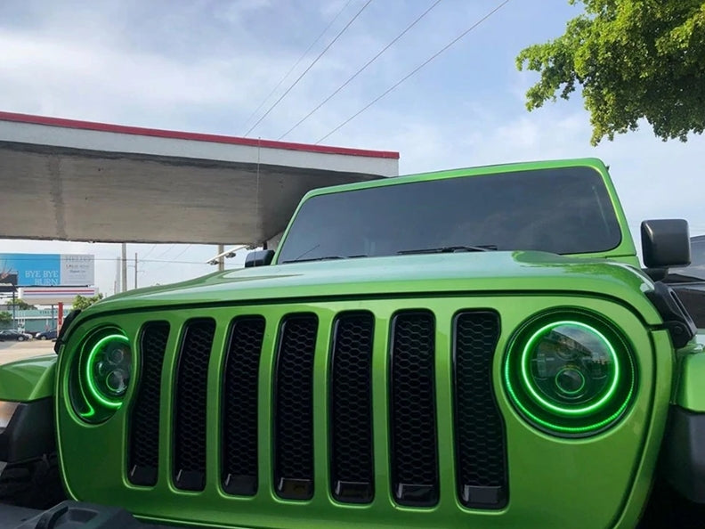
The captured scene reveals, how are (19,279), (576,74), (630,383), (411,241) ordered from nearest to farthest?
1. (630,383)
2. (411,241)
3. (576,74)
4. (19,279)

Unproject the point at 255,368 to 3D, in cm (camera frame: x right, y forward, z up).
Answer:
(-26, 171, -27)

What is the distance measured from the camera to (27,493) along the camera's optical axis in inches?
78.3

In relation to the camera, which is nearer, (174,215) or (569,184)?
(569,184)

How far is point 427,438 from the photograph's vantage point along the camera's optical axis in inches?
61.2

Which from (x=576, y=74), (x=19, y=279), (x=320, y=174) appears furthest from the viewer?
(x=19, y=279)

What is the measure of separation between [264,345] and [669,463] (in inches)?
38.7

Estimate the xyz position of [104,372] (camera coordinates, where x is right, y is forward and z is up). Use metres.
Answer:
(-0.73, 1.91, -0.32)

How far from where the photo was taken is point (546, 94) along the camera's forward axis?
12109 mm

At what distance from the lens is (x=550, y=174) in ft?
11.2

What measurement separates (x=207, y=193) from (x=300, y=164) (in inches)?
134

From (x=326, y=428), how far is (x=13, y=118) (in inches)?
441

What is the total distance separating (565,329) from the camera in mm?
1501

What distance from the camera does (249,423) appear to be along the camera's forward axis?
171 centimetres

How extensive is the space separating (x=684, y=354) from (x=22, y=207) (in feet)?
59.4

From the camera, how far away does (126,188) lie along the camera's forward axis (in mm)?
14969

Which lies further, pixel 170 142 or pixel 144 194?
pixel 144 194

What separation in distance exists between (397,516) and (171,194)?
49.4ft

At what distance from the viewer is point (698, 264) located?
7070 mm

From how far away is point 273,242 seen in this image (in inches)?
882

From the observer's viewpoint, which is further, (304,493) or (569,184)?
(569,184)

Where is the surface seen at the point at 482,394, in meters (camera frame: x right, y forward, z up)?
(0.31, 1.53, -0.31)

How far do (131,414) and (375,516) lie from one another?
0.76 meters
